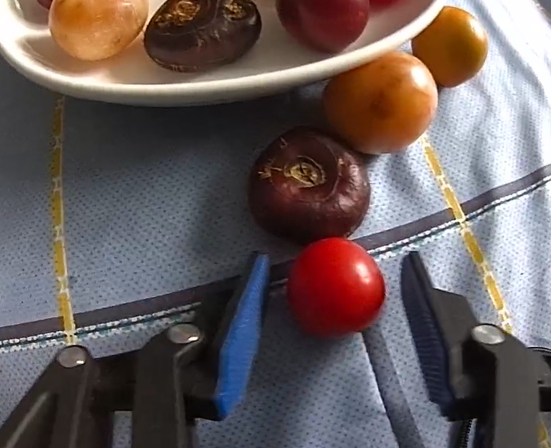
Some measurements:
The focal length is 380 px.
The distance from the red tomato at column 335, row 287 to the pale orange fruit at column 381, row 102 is 6.2 centimetres.
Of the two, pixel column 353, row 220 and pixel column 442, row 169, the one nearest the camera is pixel column 353, row 220.
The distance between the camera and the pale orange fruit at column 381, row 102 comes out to 11.9 centimetres.
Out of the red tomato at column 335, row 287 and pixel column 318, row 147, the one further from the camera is pixel column 318, row 147.
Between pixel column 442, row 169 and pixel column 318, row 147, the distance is 5.9 centimetres.
